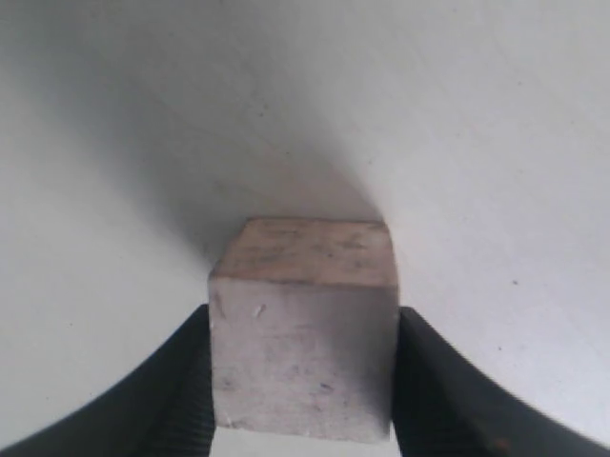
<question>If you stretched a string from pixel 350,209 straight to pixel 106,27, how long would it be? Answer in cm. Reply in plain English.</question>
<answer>Close to 7.7 cm.</answer>
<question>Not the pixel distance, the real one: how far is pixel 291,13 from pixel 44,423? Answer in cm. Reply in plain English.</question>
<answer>Best guess: 16.0 cm.</answer>
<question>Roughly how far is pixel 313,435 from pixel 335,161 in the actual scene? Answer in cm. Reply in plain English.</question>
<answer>Roughly 6.4 cm.</answer>
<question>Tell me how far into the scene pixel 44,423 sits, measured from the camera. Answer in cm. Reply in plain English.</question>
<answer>That's 16.7 cm.</answer>
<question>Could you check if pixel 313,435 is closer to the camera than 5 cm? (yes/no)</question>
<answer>no</answer>
